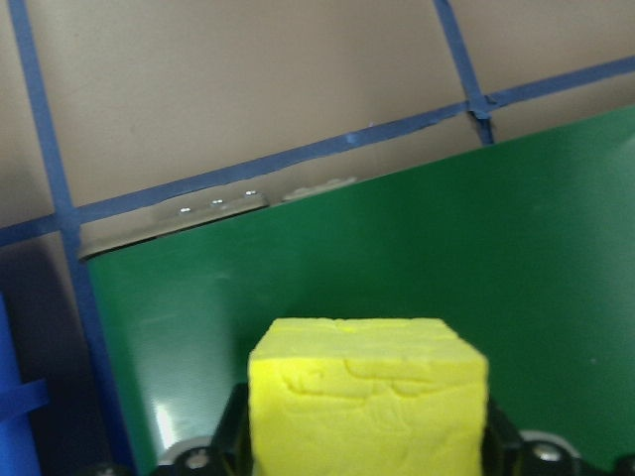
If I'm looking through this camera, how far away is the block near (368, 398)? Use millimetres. 126 mm
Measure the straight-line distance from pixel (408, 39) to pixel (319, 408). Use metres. 0.22 m
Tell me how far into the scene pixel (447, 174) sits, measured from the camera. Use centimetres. 19 cm
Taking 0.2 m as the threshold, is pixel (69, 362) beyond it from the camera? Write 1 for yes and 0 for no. 1
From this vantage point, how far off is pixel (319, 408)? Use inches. 5 in
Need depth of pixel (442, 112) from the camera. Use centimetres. 26 cm
